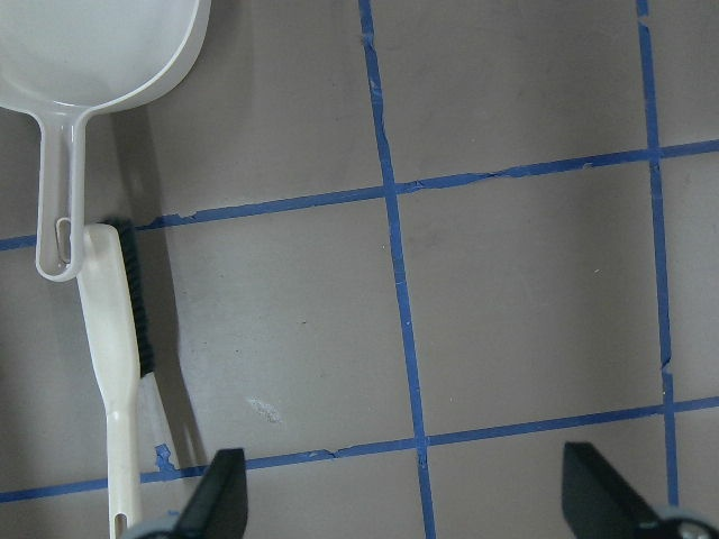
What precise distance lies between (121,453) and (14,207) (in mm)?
241

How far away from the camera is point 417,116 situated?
1.505 ft

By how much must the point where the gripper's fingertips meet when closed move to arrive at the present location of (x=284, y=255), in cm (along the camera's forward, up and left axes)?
(31.4, 7.0, 8.2)

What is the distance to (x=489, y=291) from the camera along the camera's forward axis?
47.9cm

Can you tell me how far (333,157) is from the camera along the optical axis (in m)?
0.463

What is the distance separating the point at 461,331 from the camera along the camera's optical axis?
19.06 inches

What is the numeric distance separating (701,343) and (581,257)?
0.467 ft

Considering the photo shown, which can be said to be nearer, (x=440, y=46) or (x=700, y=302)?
(x=440, y=46)

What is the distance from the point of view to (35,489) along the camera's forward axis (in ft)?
1.649

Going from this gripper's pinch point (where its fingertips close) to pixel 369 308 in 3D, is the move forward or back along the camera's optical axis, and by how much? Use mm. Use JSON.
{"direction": "forward", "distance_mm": 321}

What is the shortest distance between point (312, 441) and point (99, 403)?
204mm

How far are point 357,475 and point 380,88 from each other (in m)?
0.360

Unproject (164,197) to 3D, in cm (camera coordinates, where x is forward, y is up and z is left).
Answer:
(46.8, 6.5, 17.6)

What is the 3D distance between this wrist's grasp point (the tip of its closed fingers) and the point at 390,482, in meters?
0.373

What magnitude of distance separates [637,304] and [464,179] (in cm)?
19.9

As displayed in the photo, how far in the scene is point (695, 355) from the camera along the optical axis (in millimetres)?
488

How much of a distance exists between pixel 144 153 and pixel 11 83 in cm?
12.9

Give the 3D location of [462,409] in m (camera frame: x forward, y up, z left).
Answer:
(0.494, -0.132, -0.095)

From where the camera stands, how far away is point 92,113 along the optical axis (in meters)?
0.408

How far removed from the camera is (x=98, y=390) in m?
0.490

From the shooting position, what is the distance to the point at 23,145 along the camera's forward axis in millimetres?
462

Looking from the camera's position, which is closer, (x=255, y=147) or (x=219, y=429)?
(x=255, y=147)

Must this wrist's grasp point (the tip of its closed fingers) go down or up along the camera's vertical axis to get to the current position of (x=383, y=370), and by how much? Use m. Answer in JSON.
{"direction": "down", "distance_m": 0.036}

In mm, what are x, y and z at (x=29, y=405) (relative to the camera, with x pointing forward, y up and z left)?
(492, -129, 314)

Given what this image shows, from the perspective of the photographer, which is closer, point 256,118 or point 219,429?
point 256,118
